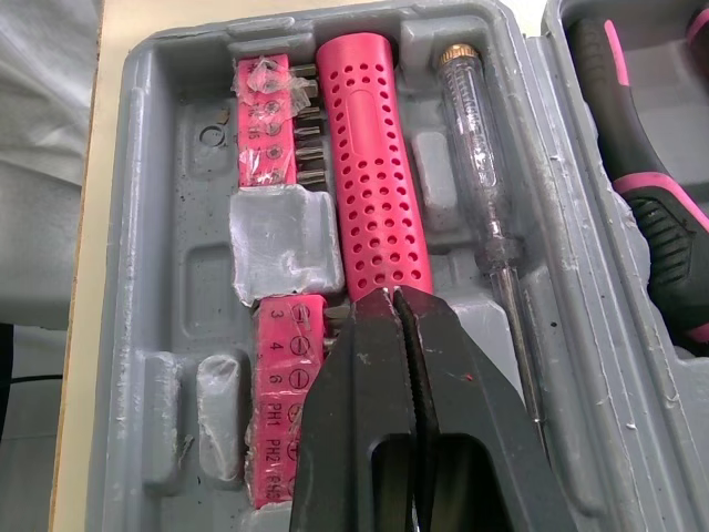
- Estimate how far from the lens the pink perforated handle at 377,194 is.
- Around 10.9 cm
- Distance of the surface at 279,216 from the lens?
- Around 10.7 cm
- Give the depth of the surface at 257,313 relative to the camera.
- Around 10.1 cm
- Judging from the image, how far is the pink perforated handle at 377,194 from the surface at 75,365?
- Around 9.4 cm
